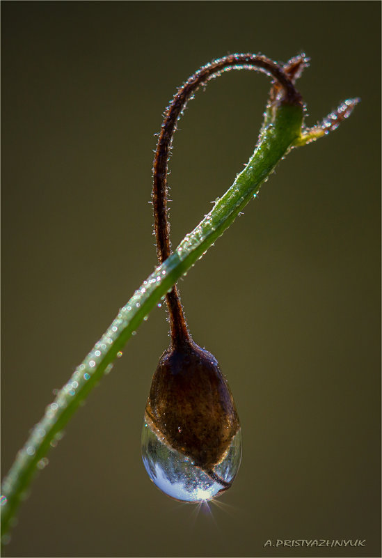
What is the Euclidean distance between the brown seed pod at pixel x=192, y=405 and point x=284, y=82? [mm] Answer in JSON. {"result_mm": 12}
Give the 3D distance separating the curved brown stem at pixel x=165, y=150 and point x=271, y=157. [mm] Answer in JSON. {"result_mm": 4}
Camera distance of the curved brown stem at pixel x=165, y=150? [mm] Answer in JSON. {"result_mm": 29}
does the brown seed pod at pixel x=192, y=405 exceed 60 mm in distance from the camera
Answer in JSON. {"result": false}
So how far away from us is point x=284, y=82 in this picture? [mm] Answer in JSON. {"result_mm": 31}
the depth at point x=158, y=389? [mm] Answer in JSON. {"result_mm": 31}
